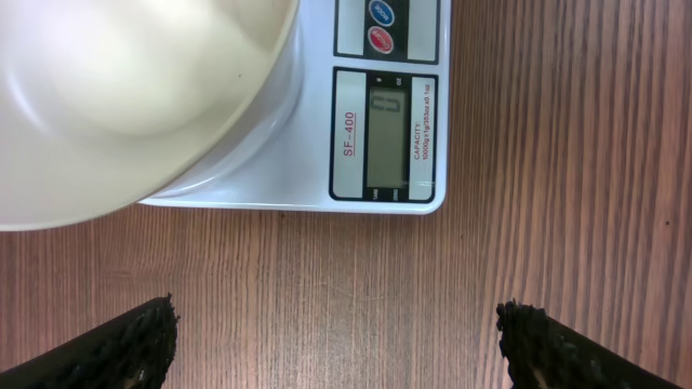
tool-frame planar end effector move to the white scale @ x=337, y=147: left 0.4 cm and up 1.5 cm
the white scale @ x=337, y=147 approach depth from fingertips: 10.0 cm
